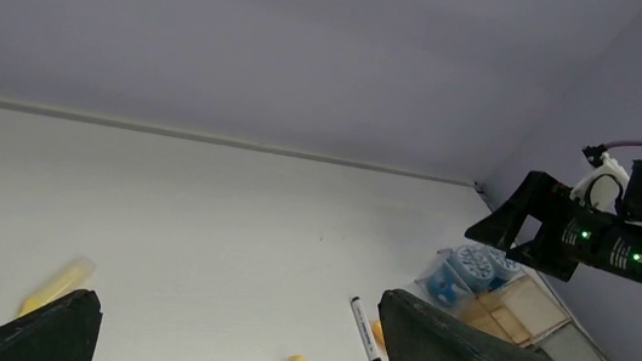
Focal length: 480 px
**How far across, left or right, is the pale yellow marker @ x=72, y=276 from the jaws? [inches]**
The left/right gap between the gripper fingers and the pale yellow marker @ x=72, y=276 measures 7.2 in to the left.

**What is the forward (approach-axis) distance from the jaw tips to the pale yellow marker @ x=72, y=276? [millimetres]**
In the pointing direction, the distance still to close between the jaws and the pale yellow marker @ x=72, y=276 is 200 mm.

